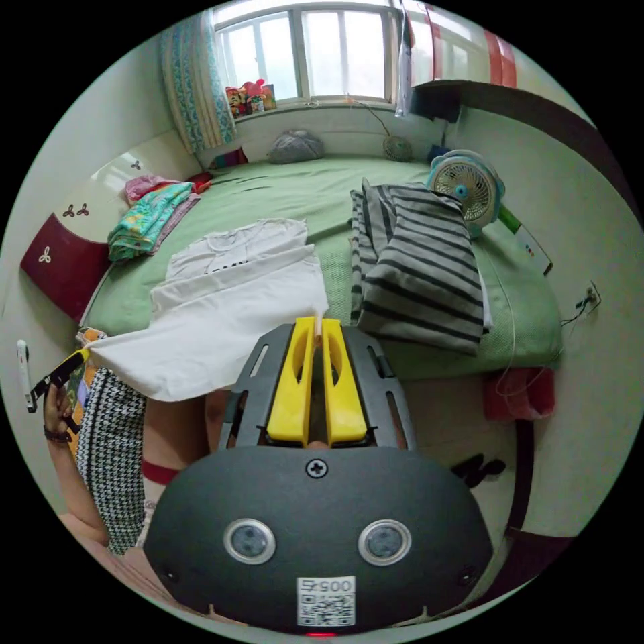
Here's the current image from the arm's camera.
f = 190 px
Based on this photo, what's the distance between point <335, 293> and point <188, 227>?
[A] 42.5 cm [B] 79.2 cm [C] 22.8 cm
B
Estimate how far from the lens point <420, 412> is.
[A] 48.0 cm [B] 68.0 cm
B
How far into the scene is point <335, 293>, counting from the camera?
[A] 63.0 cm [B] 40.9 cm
B
